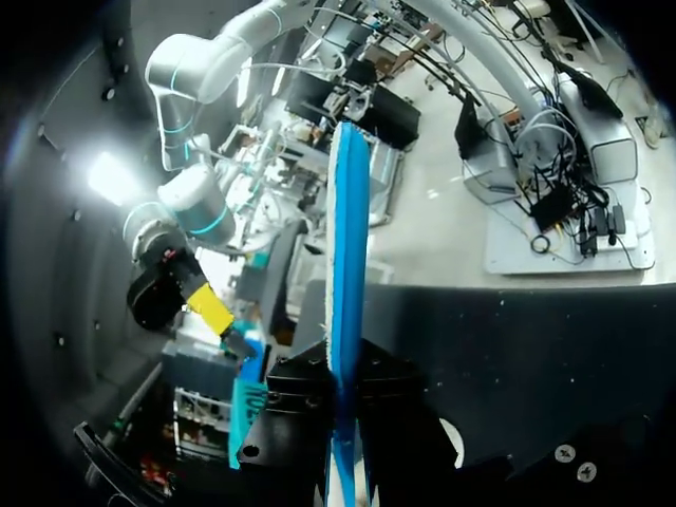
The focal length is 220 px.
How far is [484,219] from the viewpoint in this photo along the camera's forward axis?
958 millimetres

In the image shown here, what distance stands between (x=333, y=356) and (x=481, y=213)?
1.179m

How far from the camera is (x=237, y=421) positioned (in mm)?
349

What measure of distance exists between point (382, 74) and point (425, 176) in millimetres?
2941

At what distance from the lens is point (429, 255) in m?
1.277

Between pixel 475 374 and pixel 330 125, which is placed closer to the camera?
pixel 475 374

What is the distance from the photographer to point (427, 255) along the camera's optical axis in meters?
1.297

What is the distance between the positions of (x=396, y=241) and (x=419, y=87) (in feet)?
6.531

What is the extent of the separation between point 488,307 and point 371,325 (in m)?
0.194

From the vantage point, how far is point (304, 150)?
6.162 ft

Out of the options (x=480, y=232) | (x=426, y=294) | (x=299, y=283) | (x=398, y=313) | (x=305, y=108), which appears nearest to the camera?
(x=426, y=294)

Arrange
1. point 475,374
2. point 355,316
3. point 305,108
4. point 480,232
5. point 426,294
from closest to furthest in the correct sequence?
point 355,316, point 475,374, point 426,294, point 480,232, point 305,108

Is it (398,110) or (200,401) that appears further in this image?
(200,401)

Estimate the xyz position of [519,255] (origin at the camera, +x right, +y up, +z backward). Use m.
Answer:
(0.681, 0.019, -0.678)

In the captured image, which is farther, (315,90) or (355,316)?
(315,90)

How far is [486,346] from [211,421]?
16.103 feet

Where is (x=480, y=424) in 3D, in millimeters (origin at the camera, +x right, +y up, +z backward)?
(118, -143, -127)

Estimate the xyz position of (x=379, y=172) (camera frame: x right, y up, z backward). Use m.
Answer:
(0.299, 0.744, -1.792)

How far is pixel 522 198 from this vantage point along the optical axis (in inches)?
26.51

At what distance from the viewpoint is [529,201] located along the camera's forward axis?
63.0cm

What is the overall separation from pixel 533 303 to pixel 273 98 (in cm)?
610.0

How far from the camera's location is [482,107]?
0.703 meters

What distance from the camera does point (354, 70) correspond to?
2638 millimetres
